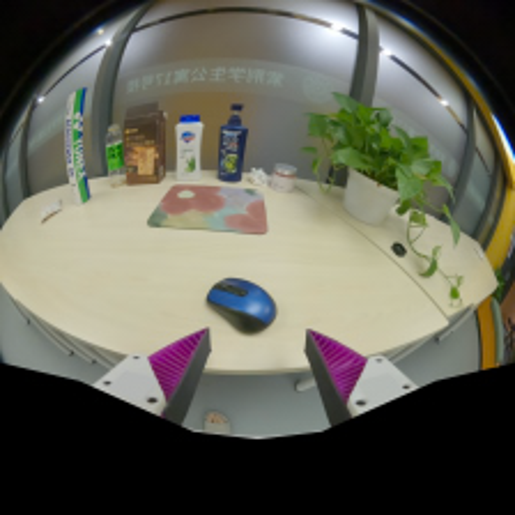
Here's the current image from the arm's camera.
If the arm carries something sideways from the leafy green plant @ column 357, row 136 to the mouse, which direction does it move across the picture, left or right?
left
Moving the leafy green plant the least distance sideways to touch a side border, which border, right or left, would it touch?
right
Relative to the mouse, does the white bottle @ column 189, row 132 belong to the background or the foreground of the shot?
the background
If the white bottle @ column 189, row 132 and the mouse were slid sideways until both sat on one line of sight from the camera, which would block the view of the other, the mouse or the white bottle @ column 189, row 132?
the mouse
